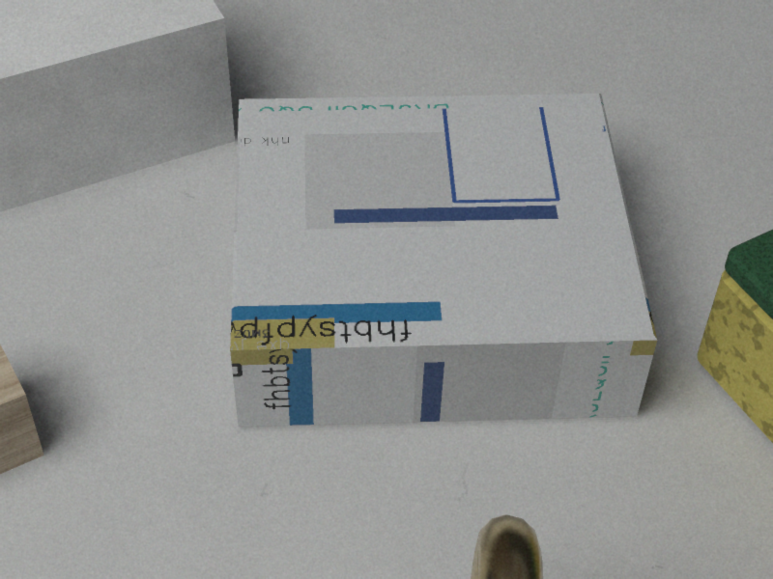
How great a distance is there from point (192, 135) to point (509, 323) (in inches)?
4.54

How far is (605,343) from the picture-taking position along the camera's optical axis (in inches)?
11.45

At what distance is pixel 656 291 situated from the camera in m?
0.338

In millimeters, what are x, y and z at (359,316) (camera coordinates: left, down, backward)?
(6, 6, -292)

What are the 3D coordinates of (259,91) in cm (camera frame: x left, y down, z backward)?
(3.6, -5.6, -38.4)

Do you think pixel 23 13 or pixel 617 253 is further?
pixel 23 13

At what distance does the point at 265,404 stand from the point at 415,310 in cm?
4.0

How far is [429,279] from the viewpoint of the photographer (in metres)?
0.300

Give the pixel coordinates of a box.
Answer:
(434,262)

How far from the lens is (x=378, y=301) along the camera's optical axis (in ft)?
0.969

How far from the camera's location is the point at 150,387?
315mm

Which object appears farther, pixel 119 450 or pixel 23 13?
pixel 23 13

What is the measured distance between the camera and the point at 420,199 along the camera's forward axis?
31.6cm

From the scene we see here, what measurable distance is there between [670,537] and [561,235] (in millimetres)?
71

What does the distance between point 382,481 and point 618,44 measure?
0.168 metres

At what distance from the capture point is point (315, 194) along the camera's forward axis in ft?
1.038

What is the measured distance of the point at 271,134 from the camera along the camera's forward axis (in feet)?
1.081

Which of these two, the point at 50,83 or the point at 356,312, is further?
the point at 50,83
